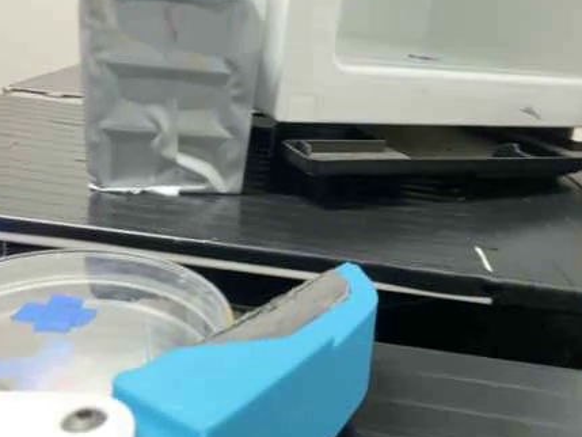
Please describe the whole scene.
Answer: A blue gripper finger with a grey pad reaches in from the bottom, next to a clear round dish or lid with a blue cross-shaped mark. Behind it is a raised black surface holding a silvery-grey packet and a white boxy item with a black tray beneath its front. The wall behind is pale.
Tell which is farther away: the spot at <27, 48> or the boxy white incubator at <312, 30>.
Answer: The spot at <27, 48> is further.
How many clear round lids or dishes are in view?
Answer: Just one
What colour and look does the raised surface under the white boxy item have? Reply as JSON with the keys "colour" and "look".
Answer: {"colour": "black", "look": "shiny with fine ridges"}
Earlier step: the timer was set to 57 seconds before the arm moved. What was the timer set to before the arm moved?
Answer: 57 seconds
